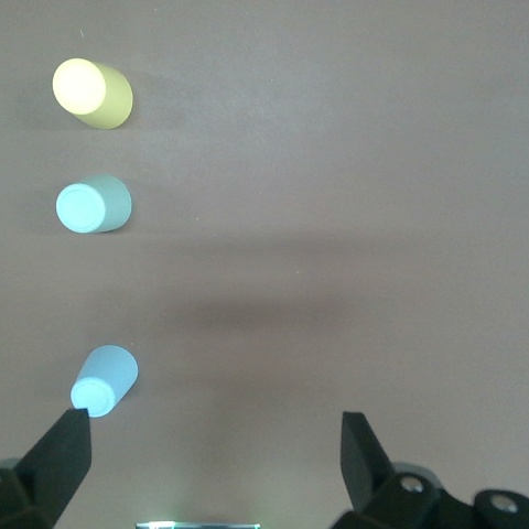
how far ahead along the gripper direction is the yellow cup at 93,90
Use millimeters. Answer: Around 319 millimeters to go.
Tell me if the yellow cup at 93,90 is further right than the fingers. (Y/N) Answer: N
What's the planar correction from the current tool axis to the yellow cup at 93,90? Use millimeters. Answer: Shift 153 millimeters left and 213 millimeters up.
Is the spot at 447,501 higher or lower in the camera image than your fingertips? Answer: The spot at 447,501 is lower in the camera image.
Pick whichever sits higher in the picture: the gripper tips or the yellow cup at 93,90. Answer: In the picture, the yellow cup at 93,90 appears higher than the gripper tips.
